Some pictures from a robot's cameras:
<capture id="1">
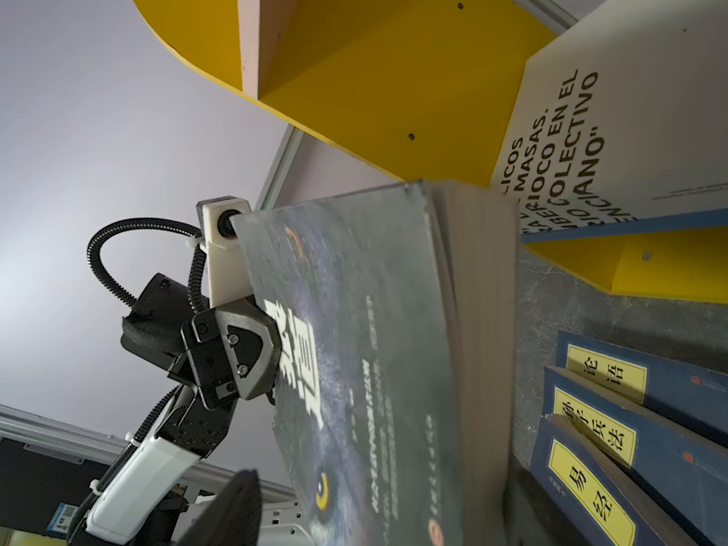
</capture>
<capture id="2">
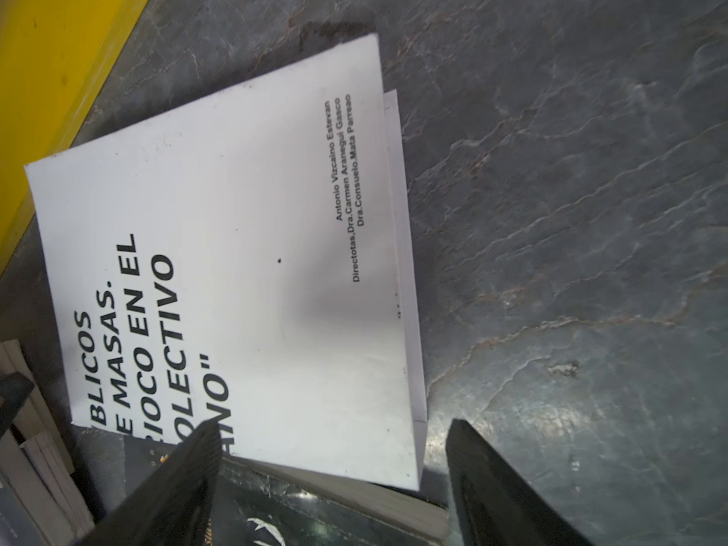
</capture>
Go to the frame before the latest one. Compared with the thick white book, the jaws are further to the left in the image.
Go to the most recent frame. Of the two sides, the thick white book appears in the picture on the left.
